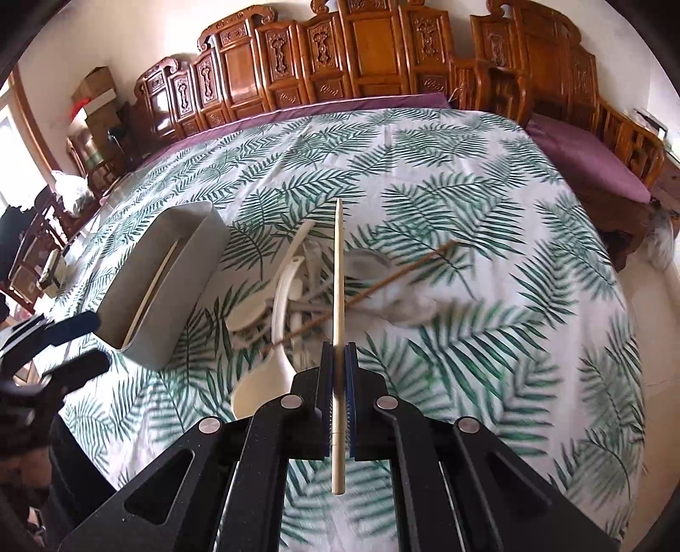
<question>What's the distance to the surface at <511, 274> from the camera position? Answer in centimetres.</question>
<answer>Approx. 21.3cm.</answer>
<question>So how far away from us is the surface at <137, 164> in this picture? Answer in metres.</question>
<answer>Approx. 1.276m.</answer>
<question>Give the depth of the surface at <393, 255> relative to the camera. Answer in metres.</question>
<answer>Approx. 0.251m.</answer>
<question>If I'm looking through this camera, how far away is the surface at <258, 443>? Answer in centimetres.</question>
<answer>Approx. 6.0cm.</answer>
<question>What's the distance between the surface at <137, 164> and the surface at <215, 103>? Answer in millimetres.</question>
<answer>Approx. 749mm.</answer>
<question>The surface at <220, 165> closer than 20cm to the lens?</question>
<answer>No.</answer>
